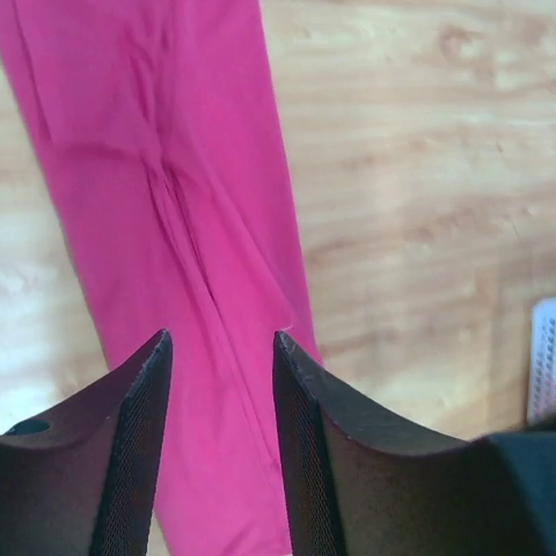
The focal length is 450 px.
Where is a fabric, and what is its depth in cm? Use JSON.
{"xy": [145, 95], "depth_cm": 33.9}
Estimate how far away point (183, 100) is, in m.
0.35
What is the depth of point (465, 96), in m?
0.46
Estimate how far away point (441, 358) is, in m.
0.49
